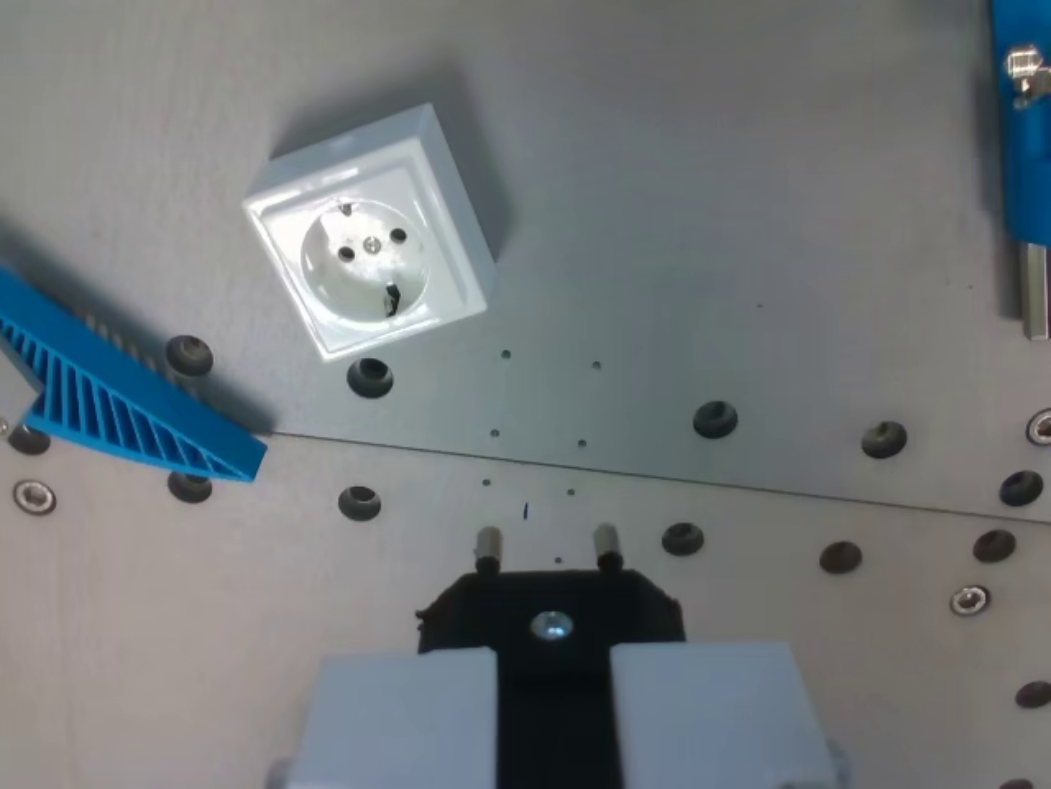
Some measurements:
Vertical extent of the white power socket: 52 millimetres
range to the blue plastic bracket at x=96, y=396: 368 millimetres
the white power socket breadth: 69 millimetres
